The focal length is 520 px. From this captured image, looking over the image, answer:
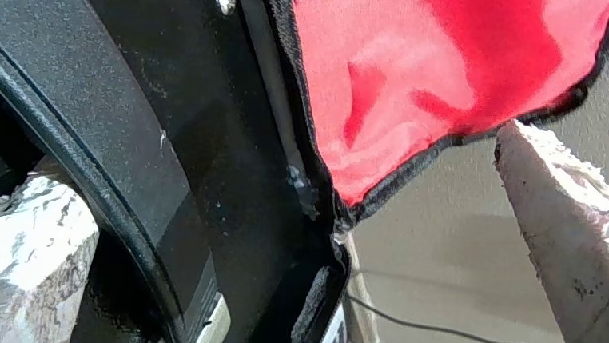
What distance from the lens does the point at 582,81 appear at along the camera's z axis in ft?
0.98

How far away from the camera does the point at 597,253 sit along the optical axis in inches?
3.52

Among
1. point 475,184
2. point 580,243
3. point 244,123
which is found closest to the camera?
point 580,243

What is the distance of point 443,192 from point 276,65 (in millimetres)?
303

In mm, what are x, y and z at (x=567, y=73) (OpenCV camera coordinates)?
(139, -52, 284)

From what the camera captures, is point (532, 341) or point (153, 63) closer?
point (153, 63)

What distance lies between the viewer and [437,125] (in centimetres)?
28.3

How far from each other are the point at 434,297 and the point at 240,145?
1.619 ft

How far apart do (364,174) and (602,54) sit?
0.489ft

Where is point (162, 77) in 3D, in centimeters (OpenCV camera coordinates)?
(-4.0, -2.6, 14.3)

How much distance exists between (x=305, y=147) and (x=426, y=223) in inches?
12.22

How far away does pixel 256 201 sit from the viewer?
20.1 centimetres

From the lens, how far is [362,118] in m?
0.25

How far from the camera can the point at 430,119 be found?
0.910 feet

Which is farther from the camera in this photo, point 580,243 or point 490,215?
point 490,215

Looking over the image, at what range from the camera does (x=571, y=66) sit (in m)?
0.28

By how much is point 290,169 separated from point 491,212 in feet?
0.92

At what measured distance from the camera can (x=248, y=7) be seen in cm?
16.9

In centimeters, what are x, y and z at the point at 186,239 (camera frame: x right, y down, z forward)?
(-3.1, 1.7, 13.1)

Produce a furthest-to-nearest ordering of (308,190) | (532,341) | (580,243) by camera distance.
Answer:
(532,341)
(308,190)
(580,243)

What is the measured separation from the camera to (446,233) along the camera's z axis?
0.50m

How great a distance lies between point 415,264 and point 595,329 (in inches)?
19.57

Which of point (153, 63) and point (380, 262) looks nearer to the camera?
point (153, 63)
